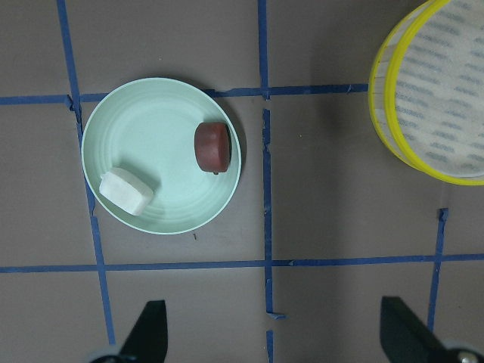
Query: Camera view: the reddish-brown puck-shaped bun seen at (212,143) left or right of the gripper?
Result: left
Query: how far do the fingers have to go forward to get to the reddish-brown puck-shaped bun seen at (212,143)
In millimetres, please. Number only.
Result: 257
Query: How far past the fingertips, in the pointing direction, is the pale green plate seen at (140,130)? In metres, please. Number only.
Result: 0.30
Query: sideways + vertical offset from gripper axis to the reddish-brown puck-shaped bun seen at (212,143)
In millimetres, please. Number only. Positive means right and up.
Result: [-51, 75]
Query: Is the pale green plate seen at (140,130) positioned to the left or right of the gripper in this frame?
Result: left
